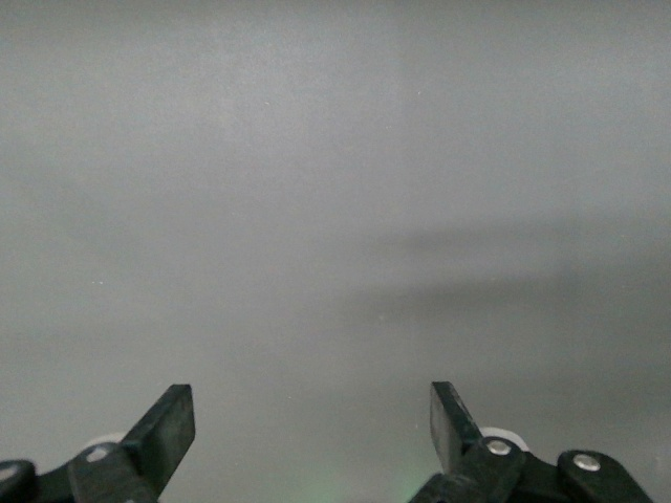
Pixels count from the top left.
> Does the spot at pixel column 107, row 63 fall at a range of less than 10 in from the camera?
no
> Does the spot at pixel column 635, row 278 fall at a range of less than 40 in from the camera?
yes
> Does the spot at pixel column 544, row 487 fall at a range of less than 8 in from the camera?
yes
